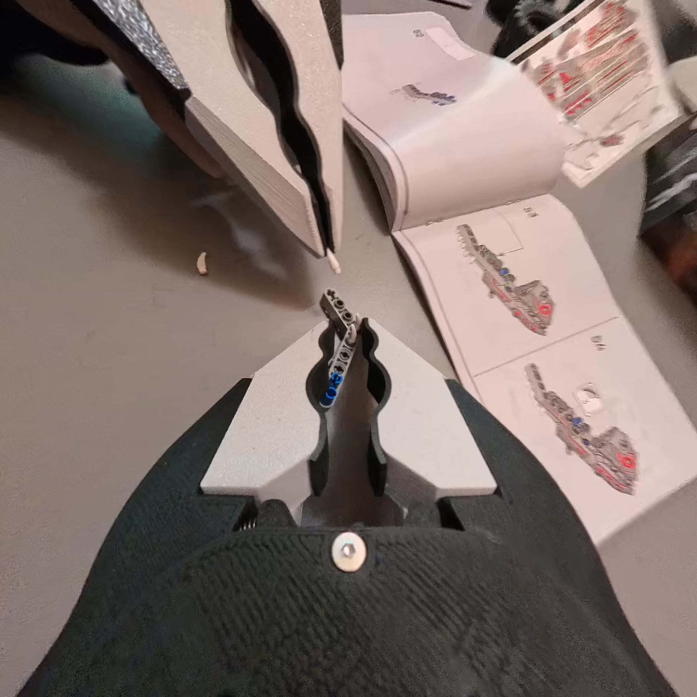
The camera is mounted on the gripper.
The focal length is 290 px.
* **the spot at (115, 6) depth estimate:** 78 mm
* **the spot at (639, 264) distance from viewpoint:** 205 mm
* **closer to viewer the spot at (73, 534) vs the spot at (523, 218):** the spot at (73, 534)
* **depth at the spot at (304, 184):** 108 mm
* **measured distance the spot at (304, 184) to the spot at (20, 523):** 169 mm
* **closer to camera (the spot at (20, 523) vs the spot at (651, 453)):** the spot at (20, 523)
* **real distance the spot at (639, 264) to the spot at (73, 534):** 351 mm
